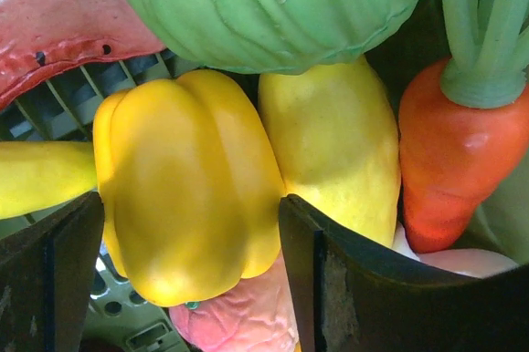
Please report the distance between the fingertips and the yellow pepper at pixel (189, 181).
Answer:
1.8 centimeters
